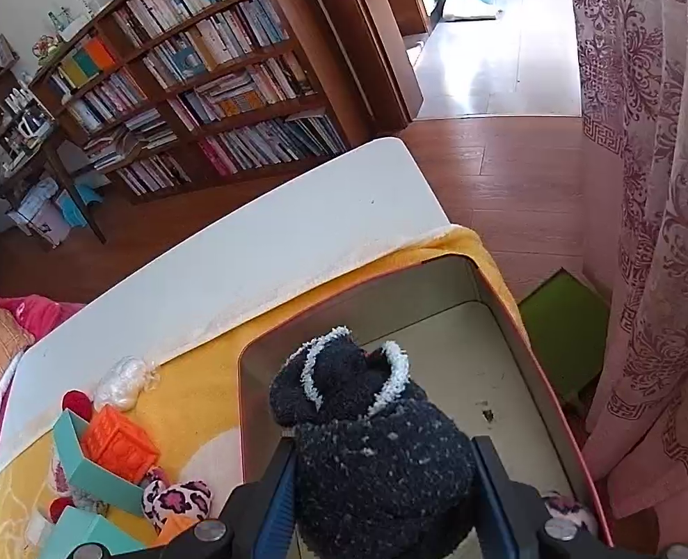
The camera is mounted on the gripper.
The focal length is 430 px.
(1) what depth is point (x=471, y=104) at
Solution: In this image, the depth of point (x=471, y=104) is roughly 172.3 cm.
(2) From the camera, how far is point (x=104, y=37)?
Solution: From where the picture was taken, point (x=104, y=37) is about 145.1 cm away.
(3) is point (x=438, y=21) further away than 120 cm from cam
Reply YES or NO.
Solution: YES
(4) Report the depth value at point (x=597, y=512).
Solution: In this image, the depth of point (x=597, y=512) is roughly 14.2 cm.
